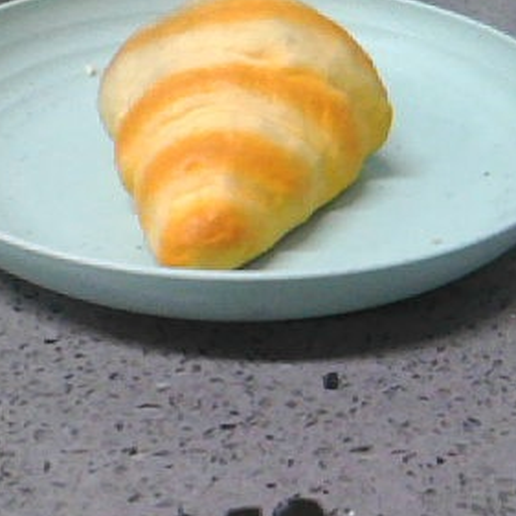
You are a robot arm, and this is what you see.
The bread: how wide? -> approximately 7.6 centimeters
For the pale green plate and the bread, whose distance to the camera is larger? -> the pale green plate
